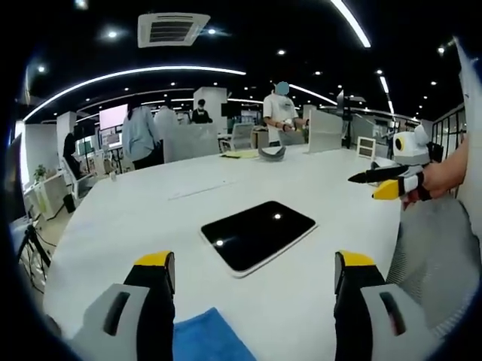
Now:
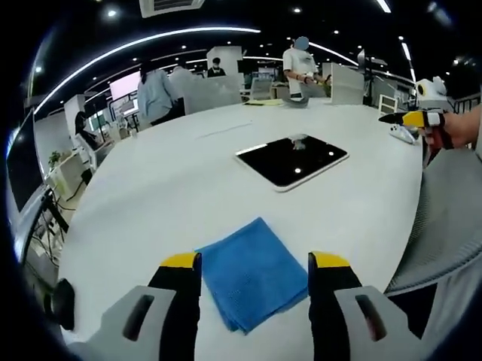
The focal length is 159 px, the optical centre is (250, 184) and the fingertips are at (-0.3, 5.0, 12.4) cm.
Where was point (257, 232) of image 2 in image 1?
[211, 322]
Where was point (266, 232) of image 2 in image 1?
[219, 322]
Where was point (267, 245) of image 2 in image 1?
[220, 335]
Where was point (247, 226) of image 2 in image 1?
[202, 315]
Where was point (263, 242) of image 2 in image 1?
[217, 332]
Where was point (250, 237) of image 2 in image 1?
[205, 325]
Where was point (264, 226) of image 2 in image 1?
[218, 316]
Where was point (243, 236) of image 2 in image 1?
[199, 323]
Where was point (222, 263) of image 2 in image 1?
[180, 343]
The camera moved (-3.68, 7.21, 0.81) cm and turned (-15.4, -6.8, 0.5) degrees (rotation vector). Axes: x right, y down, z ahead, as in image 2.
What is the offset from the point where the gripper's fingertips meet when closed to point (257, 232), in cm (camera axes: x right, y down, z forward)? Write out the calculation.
In image 1: (211, 322)
Lens distortion: too large to triangulate
Depth ≈ 17.3 cm
Right of the camera ≈ 0.8 cm
Down from the camera ≈ 5.5 cm
Offset = (right, down, depth) − fingertips = (0.8, 5.5, 17.3) − (-0.3, 5.0, 12.4) = (1.1, 0.5, 4.9) cm
Would closing now pinch that exact spot? no
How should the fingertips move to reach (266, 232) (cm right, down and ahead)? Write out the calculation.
In image 1: (219, 322)
Lens distortion: too large to triangulate
Depth ≈ 17.3 cm
Right of the camera ≈ 1.8 cm
Down from the camera ≈ 5.5 cm
Offset = (right, down, depth) − fingertips = (1.8, 5.5, 17.3) − (-0.3, 5.0, 12.4) = (2.1, 0.5, 4.9) cm
Would closing now pinch that exact spot? no
